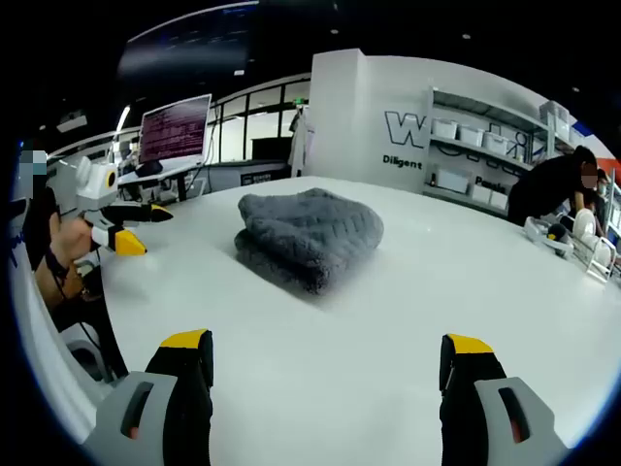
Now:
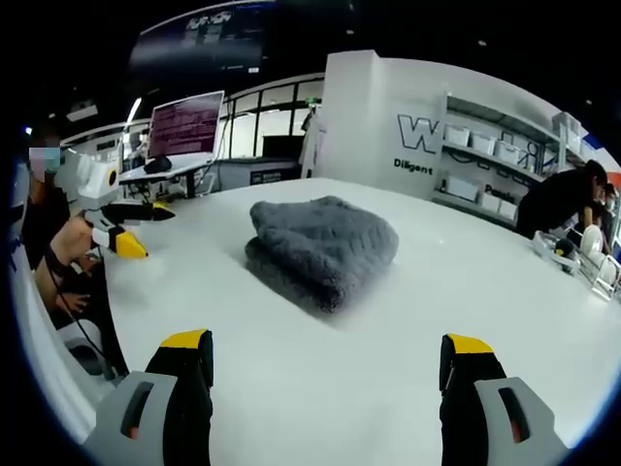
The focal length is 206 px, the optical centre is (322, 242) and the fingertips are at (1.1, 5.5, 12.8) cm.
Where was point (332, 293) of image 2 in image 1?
[316, 274]
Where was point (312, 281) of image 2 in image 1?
[298, 264]
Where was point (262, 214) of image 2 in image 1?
[250, 206]
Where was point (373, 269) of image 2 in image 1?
[357, 252]
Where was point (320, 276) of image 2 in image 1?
[304, 258]
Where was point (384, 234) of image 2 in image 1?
[368, 220]
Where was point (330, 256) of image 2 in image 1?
[314, 240]
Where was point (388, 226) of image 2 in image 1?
[373, 213]
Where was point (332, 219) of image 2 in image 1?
[317, 209]
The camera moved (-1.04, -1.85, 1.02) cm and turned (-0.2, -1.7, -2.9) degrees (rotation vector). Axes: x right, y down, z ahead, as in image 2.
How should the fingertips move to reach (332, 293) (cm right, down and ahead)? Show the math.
Match in image 1: (316, 274)
Lens distortion: small
Corrected for the turn = (316, 274) rotated by (0.2, 1.7, 2.9) degrees = (321, 273)
Disparity in y = 273 - 293 = -20 px
Pixels from centre = 273 - 242 = 31 px
Depth = (focal length · move down - pixels from centre · move ahead) / disparity = (206 · (-1.85) - 31 · 1.02) / (-20) = (-381.1 - 31.62) / (-20) = -412.72 / (-20) = 20.6 cm
Right of the camera ≈ 1.0 cm
Down from the camera ≈ 5.3 cm
From the fingertips = (right, down, depth) - fingertips = (1.0, 5.3, 20.6) - (1.1, 5.5, 12.8) = (-0.1, -0.2, 7.8) cm
If I closed now, would that point be between the fingertips? no
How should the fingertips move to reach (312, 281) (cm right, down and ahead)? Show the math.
Match in image 1: (298, 264)
Lens distortion: small
Corrected for the turn = (298, 264) rotated by (0.2, 1.7, 2.9) degrees = (303, 262)
Disparity in y = 262 - 281 = -19 px
Pixels from centre = 262 - 242 = 20 px
Depth = (focal length · move down - pixels from centre · move ahead) / disparity = (206 · (-1.85) - 20 · 1.02) / (-19) = (-381.1 - 20.4) / (-19) = -401.5 / (-19) = 21.1 cm
Right of the camera = (x - centre x) · depth / focal length = (312 - 322) · 21.1 / 206 = -1.0 cm
Down from the camera = (y - centre y) · depth / focal length = (281 - 242) · 21.1 / 206 = 4.0 cm
From the fingertips = (right, down, depth) - fingertips = (-1.0, 4.0, 21.1) - (1.1, 5.5, 12.8) = (-2.1, -1.5, 8.3) cm
If I closed now, would that point be between the fingertips? no
